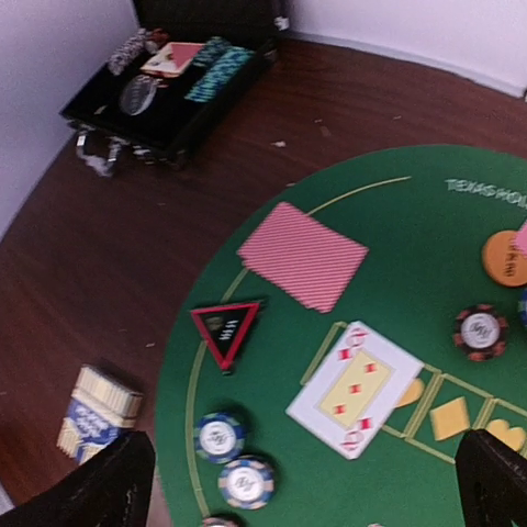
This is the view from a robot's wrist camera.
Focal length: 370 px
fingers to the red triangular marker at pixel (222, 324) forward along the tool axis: 18.9 cm
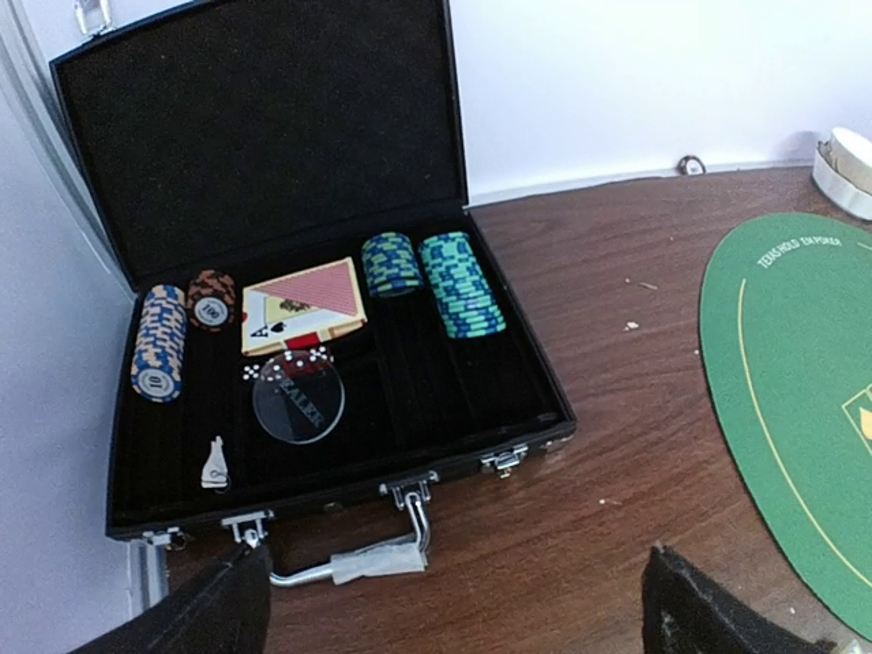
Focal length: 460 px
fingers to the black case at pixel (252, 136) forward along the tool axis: 26.6 cm
